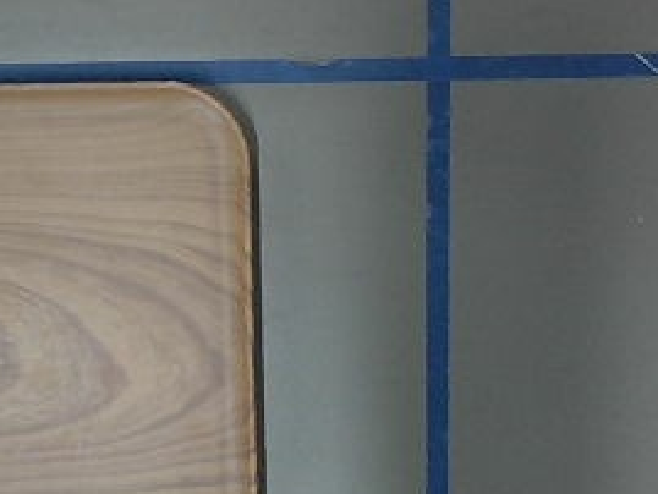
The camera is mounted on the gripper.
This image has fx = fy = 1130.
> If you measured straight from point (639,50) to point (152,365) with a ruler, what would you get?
~9.9 inches
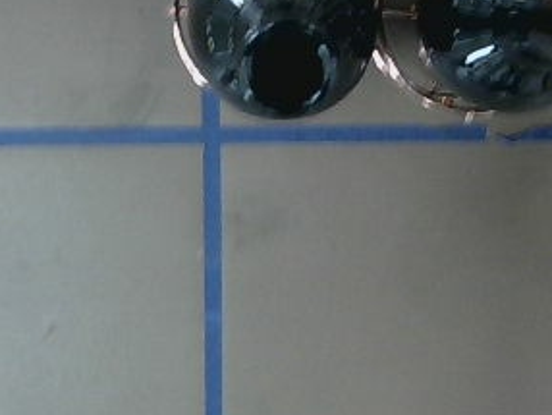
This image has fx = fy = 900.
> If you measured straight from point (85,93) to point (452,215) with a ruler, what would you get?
~8.5 inches
